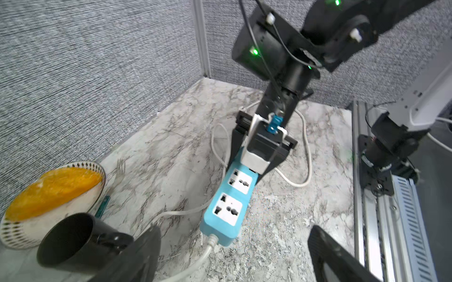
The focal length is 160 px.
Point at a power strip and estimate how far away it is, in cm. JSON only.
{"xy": [225, 213], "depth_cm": 19.7}
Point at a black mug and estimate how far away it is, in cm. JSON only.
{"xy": [69, 250], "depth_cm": 29.1}
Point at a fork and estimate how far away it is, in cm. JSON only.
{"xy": [121, 162], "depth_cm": 48.3}
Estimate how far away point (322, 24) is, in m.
0.203
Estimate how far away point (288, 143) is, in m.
0.239
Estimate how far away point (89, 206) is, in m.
0.389
